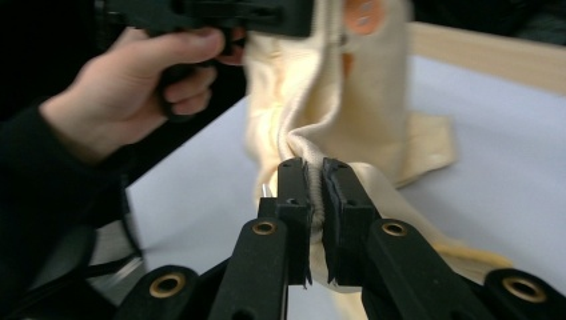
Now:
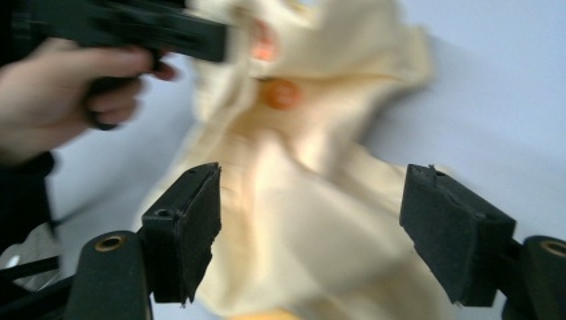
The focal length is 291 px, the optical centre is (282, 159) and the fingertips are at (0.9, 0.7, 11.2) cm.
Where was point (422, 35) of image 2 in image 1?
[447, 124]
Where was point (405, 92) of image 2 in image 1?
[433, 169]
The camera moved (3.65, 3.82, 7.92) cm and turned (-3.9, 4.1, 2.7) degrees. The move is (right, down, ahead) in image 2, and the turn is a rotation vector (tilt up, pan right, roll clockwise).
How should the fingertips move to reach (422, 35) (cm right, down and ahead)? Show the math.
Match in image 1: (447, 124)
Lens distortion: small
Corrected for the turn = (447, 124) rotated by (3.9, -4.1, -2.7) degrees = (420, 98)
Parallax in y = 98 - 35 = 63 px
Pixels from centre = 98 - 159 = -61 px
Depth = (focal length * move down - pixels from centre * move ahead) / parallax = (291 * 3.82 - (-61) * 7.92) / 63 = (1111.62 - (-483.12)) / 63 = 1594.74 / 63 = 25.3 cm
Right of the camera ≈ 12.2 cm
Down from the camera ≈ -10.9 cm
Offset = (right, down, depth) - fingertips = (12.2, -10.9, 25.3) - (0.9, 0.7, 11.2) = (11.3, -11.6, 14.1) cm
Between the fingers? no
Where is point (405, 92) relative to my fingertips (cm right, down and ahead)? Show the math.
Match in image 1: (433, 169)
Lens distortion: small
Corrected for the turn = (433, 169) rotated by (3.9, -4.1, -2.7) degrees = (407, 143)
Parallax in y = 143 - 92 = 51 px
Pixels from centre = 143 - 159 = -16 px
Depth = (focal length * move down - pixels from centre * move ahead) / parallax = (291 * 3.82 - (-16) * 7.92) / 51 = (1111.62 - (-126.72)) / 51 = 1238.34 / 51 = 24.3 cm
Right of the camera = (x - centre x) * depth / focal length = (405 - 282) * 24.3 / 291 = 10.3 cm
Down from the camera = (y - centre y) * depth / focal length = (92 - 159) * 24.3 / 291 = -5.6 cm
Offset = (right, down, depth) - fingertips = (10.3, -5.6, 24.3) - (0.9, 0.7, 11.2) = (9.4, -6.3, 13.1) cm
Between the fingers? no
